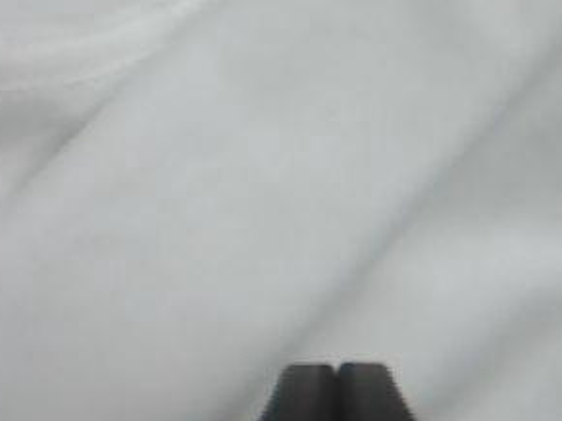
Operator: hey which is further back, point (557, 175) or point (203, 406)
A: point (203, 406)
B: point (557, 175)
Robot: B
Operator: So how far away from us is point (299, 77) in this picture?
A: 186 millimeters
B: 114 millimeters
C: 302 millimeters
D: 492 millimeters
Robot: A
Operator: depth of point (503, 225)
A: 197 millimeters
B: 107 millimeters
Robot: A
Operator: Quick one: point (160, 379) or point (541, 145), which is farther out from the camera?
A: point (541, 145)
B: point (160, 379)
Robot: A
Operator: Kindly provide the distance between point (503, 225) and point (299, 77).
A: 25 millimeters
B: 11 millimeters
C: 53 millimeters
Robot: C
